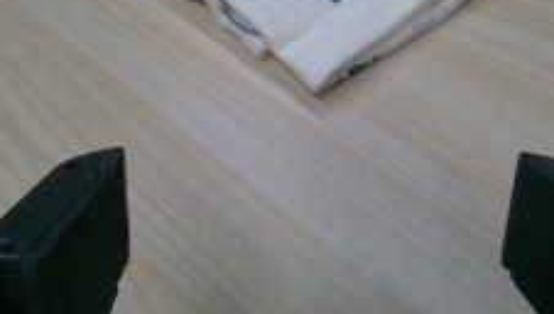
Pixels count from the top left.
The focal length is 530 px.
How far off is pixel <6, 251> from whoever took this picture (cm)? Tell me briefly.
The estimated depth of pixel <6, 251> from the camera is 6.1 cm.
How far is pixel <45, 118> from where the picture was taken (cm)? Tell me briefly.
From the viewpoint of this photo, pixel <45, 118> is 17.7 cm away.
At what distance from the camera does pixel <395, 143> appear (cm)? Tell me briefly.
From where the picture was taken, pixel <395, 143> is about 15.5 cm away.
